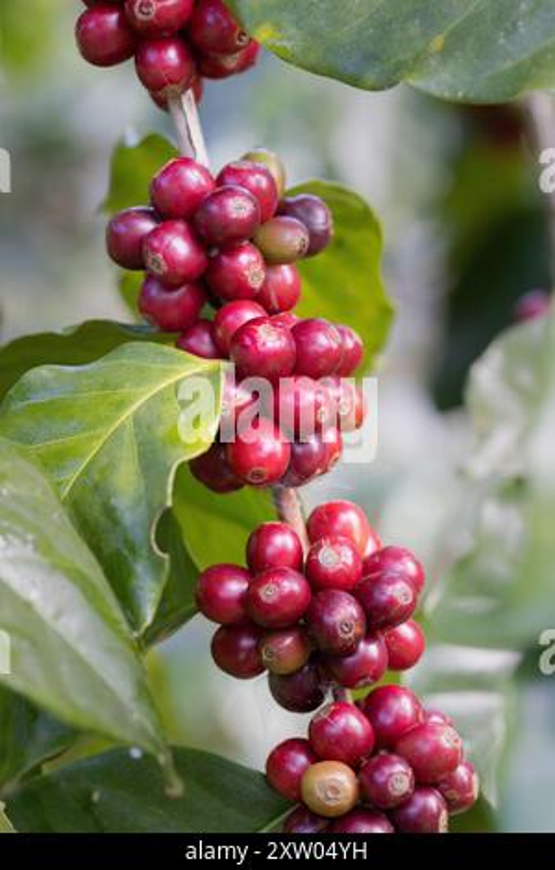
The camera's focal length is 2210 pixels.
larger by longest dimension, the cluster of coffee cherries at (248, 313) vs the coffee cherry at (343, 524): the cluster of coffee cherries
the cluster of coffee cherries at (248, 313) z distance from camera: 487 millimetres
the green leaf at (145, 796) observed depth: 503 millimetres
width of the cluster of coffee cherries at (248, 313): 40 millimetres
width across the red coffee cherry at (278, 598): 14 millimetres
